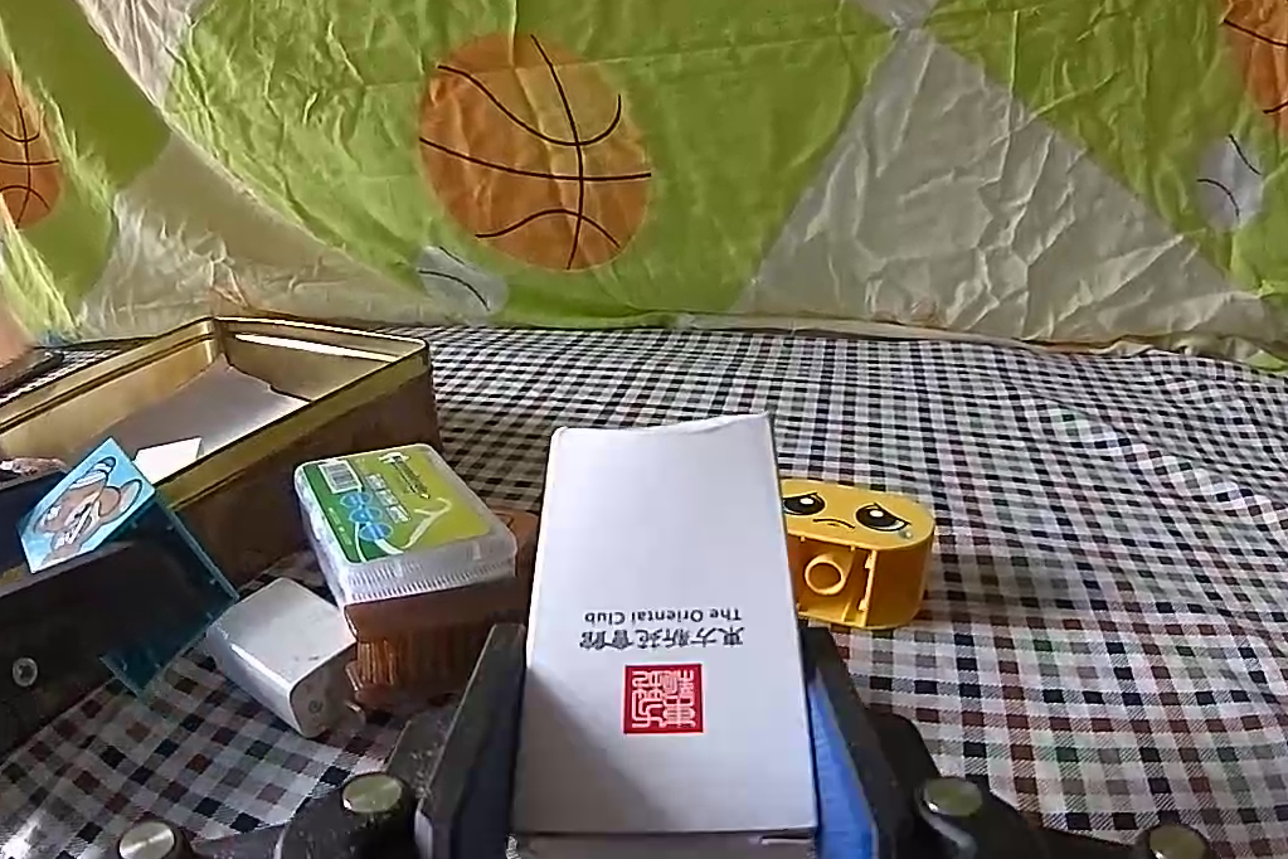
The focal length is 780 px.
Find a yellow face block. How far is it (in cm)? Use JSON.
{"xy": [856, 544], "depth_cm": 22.6}
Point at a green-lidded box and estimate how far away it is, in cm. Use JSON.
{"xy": [397, 525], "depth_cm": 21.0}
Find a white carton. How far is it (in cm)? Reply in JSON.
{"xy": [661, 626], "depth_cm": 11.0}
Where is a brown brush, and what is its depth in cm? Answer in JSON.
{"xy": [422, 651], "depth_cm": 18.5}
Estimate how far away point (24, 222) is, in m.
0.501
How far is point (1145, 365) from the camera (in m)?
0.435
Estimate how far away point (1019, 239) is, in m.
0.447
